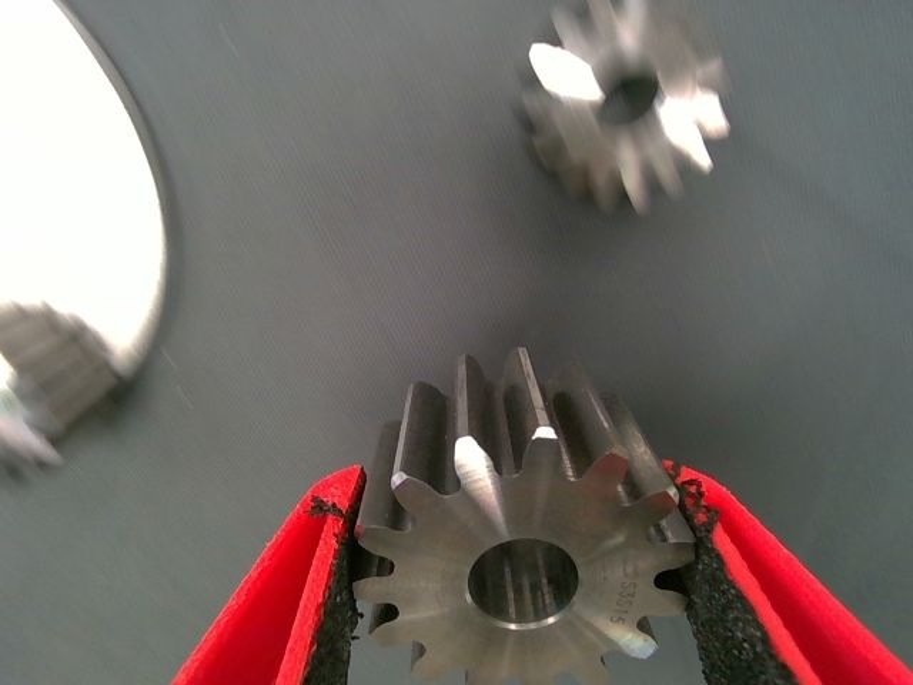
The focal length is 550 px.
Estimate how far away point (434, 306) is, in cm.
15.1
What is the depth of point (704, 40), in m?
0.13
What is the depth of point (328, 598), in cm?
6.8
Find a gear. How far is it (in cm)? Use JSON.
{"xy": [521, 524], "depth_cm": 7.4}
